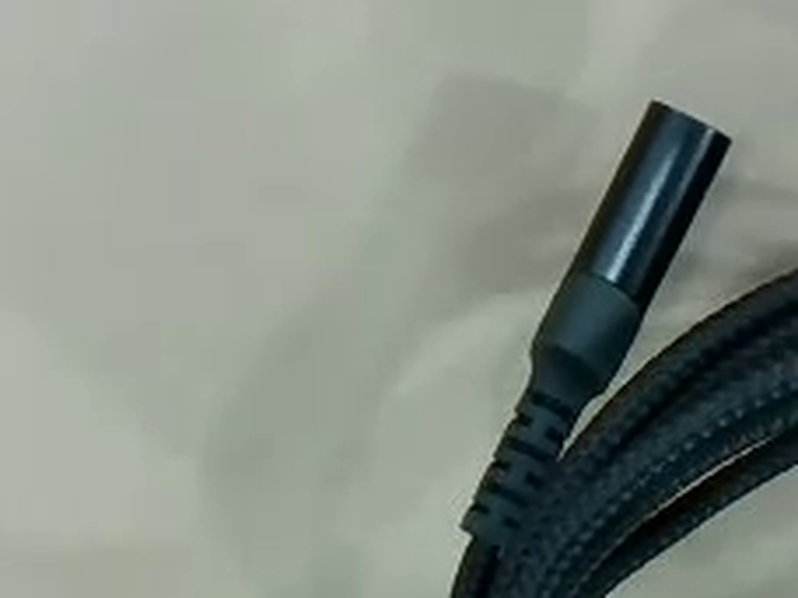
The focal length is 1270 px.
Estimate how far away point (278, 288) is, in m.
0.165
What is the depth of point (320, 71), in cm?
15.2
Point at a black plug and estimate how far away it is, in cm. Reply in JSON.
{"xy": [666, 173], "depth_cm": 13.2}
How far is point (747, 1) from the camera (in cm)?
15.0
